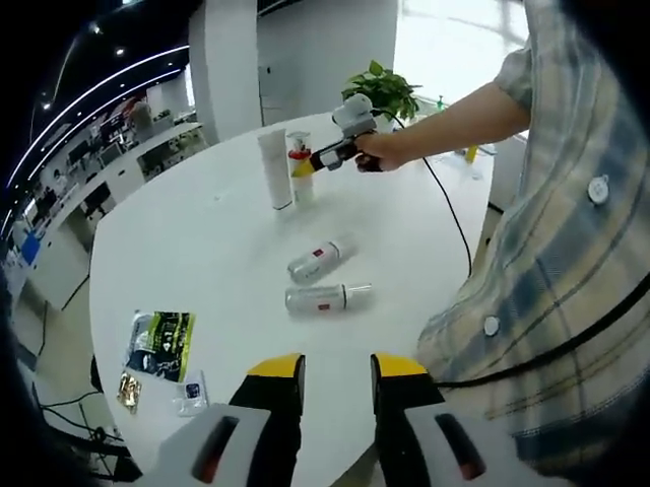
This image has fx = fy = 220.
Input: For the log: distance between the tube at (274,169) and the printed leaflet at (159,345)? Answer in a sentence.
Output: Taking depth into account, the tube at (274,169) and the printed leaflet at (159,345) are 14.2 inches apart.
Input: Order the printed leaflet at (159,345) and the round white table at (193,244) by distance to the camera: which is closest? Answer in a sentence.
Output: Of the printed leaflet at (159,345) and the round white table at (193,244), the shallower in depth is the printed leaflet.
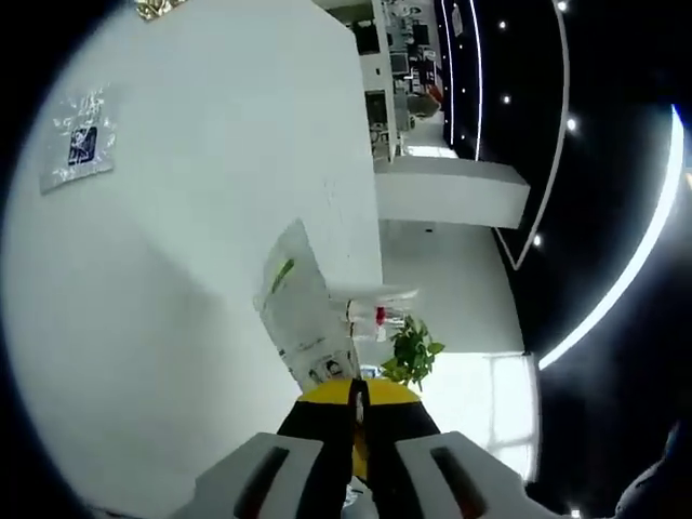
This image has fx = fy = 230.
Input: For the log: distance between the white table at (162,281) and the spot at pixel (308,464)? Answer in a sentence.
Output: Taking depth into account, the white table at (162,281) and the spot at pixel (308,464) are 6.2 inches apart.
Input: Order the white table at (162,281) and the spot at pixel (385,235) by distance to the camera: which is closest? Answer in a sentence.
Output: Of the white table at (162,281) and the spot at pixel (385,235), the shallower in depth is the white table at (162,281).
